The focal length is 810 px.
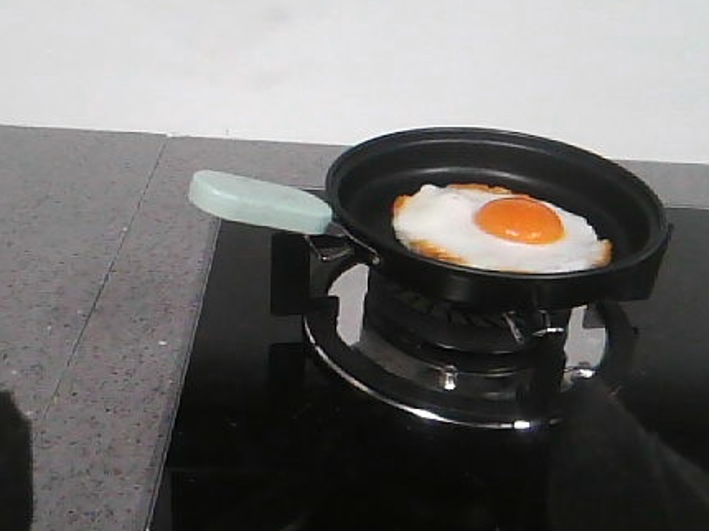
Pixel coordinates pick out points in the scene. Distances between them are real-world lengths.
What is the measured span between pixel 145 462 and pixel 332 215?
139 mm

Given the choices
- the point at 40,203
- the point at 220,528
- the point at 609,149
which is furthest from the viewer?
the point at 609,149

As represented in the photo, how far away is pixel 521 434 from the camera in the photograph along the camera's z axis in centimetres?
37.9

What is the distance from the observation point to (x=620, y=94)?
682 millimetres

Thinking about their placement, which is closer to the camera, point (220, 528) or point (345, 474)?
point (220, 528)

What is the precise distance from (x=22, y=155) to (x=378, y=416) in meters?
0.387

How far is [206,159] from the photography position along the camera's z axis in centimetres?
64.1

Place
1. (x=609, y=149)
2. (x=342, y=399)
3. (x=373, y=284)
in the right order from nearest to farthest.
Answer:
1. (x=342, y=399)
2. (x=373, y=284)
3. (x=609, y=149)

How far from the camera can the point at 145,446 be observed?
35.9cm

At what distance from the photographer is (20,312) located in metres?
0.440

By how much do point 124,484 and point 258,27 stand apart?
16.08 inches

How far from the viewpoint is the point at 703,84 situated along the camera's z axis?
2.235ft

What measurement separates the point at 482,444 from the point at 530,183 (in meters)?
0.170

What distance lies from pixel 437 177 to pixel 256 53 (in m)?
0.242

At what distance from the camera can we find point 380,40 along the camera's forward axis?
2.121ft

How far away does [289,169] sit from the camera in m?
0.638

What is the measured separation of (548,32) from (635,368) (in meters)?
0.317

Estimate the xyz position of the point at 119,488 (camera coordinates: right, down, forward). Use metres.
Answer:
(-0.099, 0.094, 0.337)

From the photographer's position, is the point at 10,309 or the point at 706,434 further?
the point at 10,309

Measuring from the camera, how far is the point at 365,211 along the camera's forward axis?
43.4 cm

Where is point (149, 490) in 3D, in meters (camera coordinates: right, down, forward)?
(-0.087, 0.095, 0.337)

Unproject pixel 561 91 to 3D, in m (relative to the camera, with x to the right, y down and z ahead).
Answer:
(0.169, -0.143, 0.677)

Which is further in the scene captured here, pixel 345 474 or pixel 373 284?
pixel 373 284
